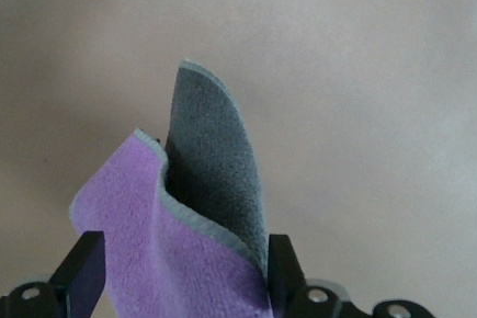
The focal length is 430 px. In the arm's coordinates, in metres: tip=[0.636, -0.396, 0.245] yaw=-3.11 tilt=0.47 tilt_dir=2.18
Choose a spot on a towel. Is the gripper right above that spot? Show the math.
Towel: at (179, 213)
Spot straight below the gripper: (186, 268)
Offset right in the picture ≈ -0.001 m
Offset up in the picture ≈ 0.026 m
Picture right, in the arm's axes = (cos(yaw), sin(yaw)) = (cos(-3.11), sin(-3.11)) = (-1.000, -0.032)
Picture up, in the arm's axes = (-sin(yaw), cos(yaw)) = (0.032, -1.000)
Move = offset right · picture right + offset up · picture up = -0.001 · (-1.000, -0.032) + 0.026 · (0.032, -1.000) = (0.002, -0.026) m
Goal = tip + move = (0.636, -0.396) + (0.002, -0.026) = (0.638, -0.422) m
Distance to move = √(0.002² + (-0.026)²) = 0.026 m
Lined up (within 0.02 m)? 0.026 ≥ 0.02, so no
